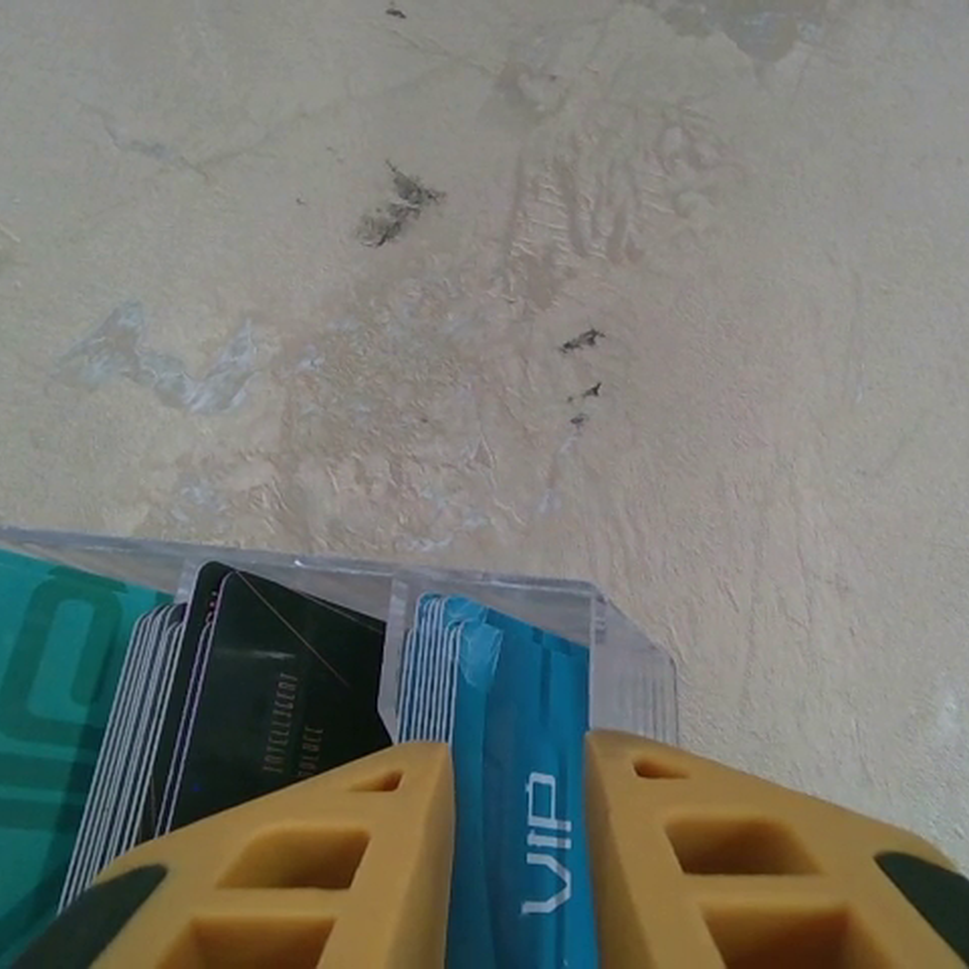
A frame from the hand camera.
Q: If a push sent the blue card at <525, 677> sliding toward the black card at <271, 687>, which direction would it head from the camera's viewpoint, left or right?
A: left
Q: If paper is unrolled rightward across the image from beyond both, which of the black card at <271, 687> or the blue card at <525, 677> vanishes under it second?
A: the blue card
